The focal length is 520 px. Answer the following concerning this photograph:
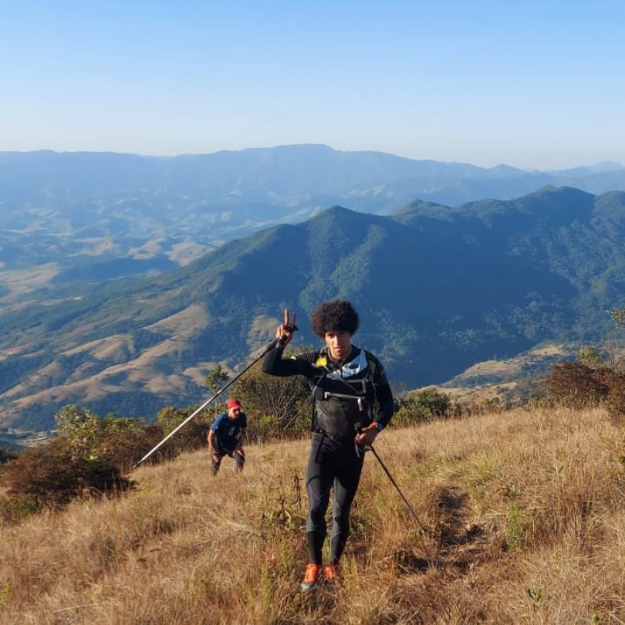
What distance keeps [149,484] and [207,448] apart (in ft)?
24.8

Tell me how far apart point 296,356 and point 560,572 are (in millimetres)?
2270

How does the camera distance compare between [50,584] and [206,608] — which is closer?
[206,608]

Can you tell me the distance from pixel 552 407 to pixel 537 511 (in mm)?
6895

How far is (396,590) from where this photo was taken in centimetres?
355

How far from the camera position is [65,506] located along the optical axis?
723cm

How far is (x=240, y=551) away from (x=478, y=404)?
475 inches

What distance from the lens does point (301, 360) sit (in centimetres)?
404

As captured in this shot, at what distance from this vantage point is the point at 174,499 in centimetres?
623

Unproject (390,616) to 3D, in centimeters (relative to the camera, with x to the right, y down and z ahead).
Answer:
(50, 192, 330)

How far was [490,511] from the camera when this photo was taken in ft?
15.2

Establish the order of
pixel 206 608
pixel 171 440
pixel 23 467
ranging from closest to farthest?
pixel 206 608 < pixel 23 467 < pixel 171 440

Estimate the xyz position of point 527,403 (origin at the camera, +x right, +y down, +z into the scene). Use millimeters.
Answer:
(5058, 2152, 12297)

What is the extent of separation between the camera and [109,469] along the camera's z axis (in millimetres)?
7836

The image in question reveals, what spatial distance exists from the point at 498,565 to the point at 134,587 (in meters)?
2.62

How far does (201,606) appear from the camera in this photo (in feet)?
11.0

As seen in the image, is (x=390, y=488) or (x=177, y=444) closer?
(x=390, y=488)

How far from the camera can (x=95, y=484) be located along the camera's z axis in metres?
7.59

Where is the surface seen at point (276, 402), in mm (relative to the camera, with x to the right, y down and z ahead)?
(-1664, 4169, 24234)

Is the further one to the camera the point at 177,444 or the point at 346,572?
the point at 177,444

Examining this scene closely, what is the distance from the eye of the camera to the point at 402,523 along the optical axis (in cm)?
449

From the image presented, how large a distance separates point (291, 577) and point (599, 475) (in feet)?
9.44

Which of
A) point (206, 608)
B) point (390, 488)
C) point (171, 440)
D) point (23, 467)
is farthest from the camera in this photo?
point (171, 440)
